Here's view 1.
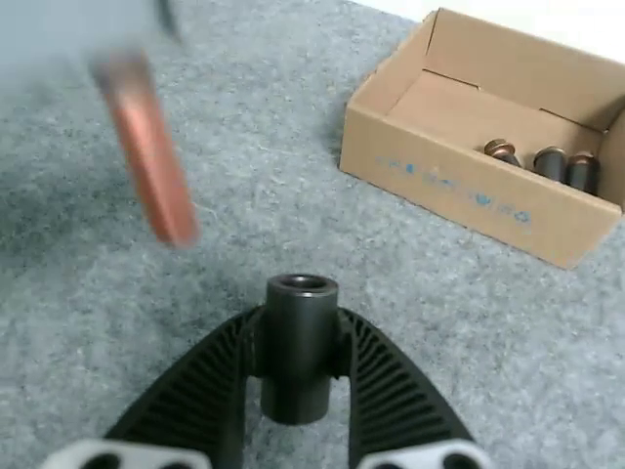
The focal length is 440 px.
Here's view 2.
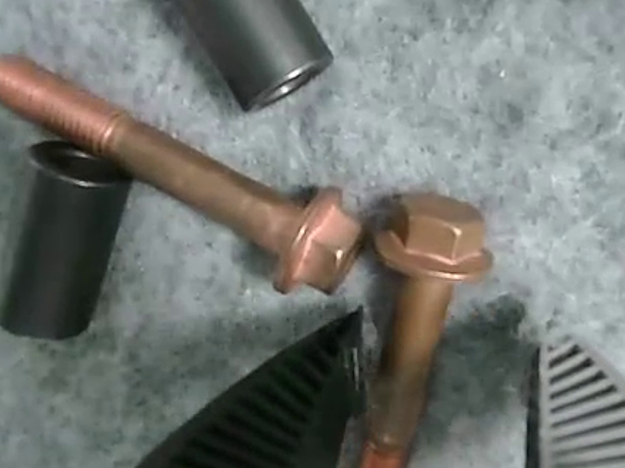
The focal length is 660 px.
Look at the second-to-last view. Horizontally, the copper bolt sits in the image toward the left.
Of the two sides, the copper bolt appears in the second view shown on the right.
